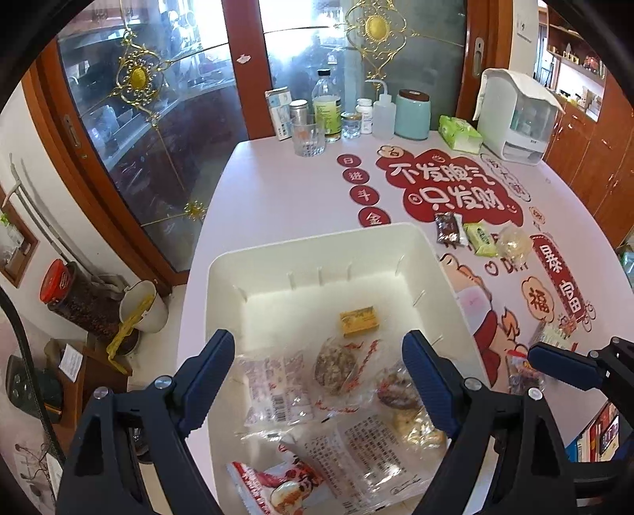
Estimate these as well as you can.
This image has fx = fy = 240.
Q1. Which half of the frame is the worse place to drop a tool that must not touch the part of the white bin at [418, 277], left or right? Format: JSON
A1. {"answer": "right"}

Q2. To centre the white bin at [418, 277] in a zoomed-in view, which direction should the view window pan, right or left? Format: JSON
A2. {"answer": "right"}

